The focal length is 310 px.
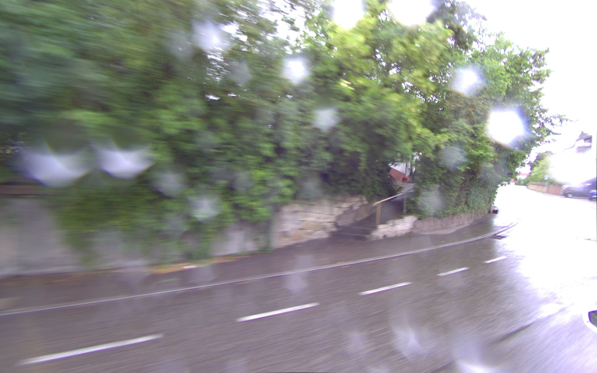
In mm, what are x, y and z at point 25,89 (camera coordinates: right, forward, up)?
(-3864, 4304, 1340)

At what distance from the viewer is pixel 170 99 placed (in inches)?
201

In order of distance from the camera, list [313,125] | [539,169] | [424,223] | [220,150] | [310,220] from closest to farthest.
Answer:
[220,150] → [313,125] → [310,220] → [424,223] → [539,169]

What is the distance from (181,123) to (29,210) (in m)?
2.98

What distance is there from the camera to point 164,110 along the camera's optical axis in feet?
16.8

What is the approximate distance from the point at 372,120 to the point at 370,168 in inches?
166

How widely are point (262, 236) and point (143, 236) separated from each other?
2592 millimetres

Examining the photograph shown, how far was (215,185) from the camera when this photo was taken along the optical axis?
646cm

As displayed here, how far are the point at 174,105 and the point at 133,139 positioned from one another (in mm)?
898

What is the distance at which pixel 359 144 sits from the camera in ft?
26.5

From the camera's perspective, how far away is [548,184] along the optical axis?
5732 centimetres

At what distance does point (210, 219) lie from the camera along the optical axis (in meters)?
6.55

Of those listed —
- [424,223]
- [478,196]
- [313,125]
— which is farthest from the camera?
[478,196]

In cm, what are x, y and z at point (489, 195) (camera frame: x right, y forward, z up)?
(1149, 1862, -38)

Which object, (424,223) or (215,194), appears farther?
(424,223)

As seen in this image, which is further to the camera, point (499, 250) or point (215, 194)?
point (499, 250)

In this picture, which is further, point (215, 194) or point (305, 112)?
point (305, 112)

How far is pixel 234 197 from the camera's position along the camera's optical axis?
6832 millimetres

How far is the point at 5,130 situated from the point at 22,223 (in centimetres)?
157

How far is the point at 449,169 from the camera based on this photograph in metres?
11.8

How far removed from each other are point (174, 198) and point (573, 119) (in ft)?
54.1

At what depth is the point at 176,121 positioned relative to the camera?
5.18 metres

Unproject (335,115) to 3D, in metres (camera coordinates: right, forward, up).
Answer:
(0.88, 7.65, 1.76)
